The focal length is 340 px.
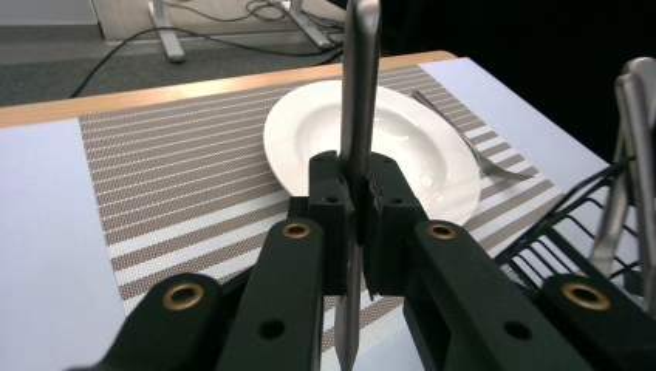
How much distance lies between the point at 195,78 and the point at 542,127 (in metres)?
1.403

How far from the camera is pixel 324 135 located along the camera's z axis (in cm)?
35.0

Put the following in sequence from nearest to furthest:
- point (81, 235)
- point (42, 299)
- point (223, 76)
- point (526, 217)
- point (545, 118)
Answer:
point (42, 299)
point (81, 235)
point (526, 217)
point (545, 118)
point (223, 76)

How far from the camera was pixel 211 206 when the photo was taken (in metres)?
0.279

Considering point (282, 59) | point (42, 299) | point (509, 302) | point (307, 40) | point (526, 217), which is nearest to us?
point (509, 302)

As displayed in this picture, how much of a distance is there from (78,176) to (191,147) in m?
0.091

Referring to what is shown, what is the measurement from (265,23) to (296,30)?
180 mm

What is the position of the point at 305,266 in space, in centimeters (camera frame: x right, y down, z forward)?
(-0.4, 1.5, 6.3)

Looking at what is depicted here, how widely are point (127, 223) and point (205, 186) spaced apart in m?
0.065

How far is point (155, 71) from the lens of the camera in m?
1.450

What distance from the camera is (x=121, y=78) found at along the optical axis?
1381 millimetres

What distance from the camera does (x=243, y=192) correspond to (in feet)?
0.969

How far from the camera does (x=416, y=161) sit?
0.355m

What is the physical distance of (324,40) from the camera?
191.5cm

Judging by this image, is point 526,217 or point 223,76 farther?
point 223,76

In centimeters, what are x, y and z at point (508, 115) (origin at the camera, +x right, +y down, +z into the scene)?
(25.9, -10.2, 48.1)

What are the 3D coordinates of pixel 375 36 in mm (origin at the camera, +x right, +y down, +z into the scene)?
(12, -37, 82)

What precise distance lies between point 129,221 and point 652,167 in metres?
0.337

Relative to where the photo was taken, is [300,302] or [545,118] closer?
[300,302]

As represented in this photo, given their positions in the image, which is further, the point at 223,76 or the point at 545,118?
the point at 223,76

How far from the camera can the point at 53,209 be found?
249 mm

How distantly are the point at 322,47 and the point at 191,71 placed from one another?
742 millimetres

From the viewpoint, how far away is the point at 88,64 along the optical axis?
54.75 inches
